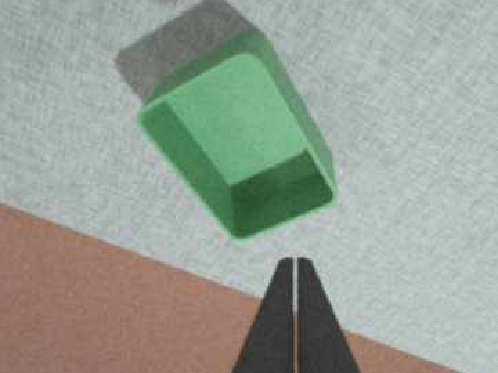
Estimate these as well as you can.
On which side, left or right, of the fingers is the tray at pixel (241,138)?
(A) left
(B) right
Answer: A
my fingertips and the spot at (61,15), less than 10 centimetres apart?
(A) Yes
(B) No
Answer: B
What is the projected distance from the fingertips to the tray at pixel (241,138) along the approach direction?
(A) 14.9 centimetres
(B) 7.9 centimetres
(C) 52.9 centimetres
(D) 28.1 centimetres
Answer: A
